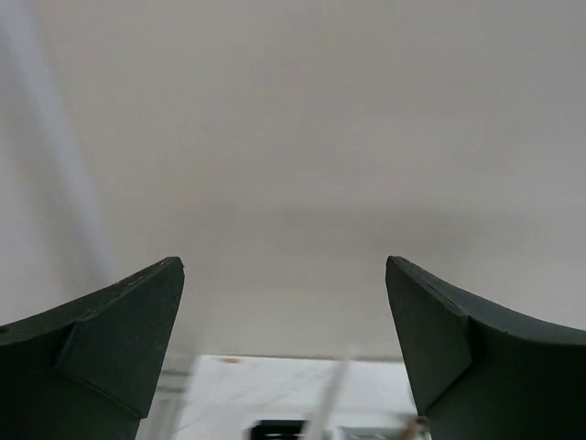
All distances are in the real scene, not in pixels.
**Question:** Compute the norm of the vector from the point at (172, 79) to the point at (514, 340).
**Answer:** Straight line: 38.1 centimetres.

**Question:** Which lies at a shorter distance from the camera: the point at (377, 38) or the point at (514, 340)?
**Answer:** The point at (514, 340) is the nearer one.

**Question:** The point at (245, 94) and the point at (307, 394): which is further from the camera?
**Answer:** The point at (307, 394), I'd say.

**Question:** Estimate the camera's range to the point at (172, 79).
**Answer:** 36.2 centimetres.

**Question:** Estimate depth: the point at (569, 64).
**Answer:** Roughly 34.5 centimetres.

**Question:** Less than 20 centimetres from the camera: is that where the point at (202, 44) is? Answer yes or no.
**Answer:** No.

